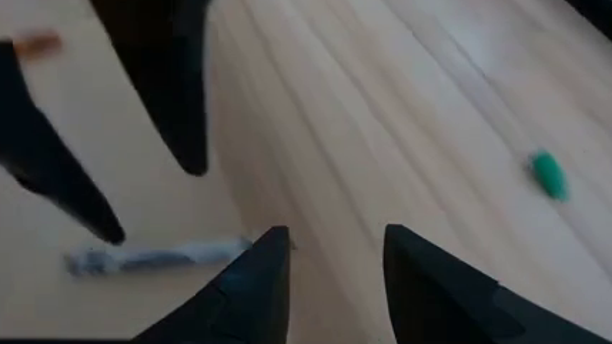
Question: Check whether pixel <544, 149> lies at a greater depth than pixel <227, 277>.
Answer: Yes.

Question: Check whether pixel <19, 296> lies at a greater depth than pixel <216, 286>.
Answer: Yes.

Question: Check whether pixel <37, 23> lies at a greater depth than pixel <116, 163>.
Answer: Yes.

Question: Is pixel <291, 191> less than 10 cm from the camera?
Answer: No.

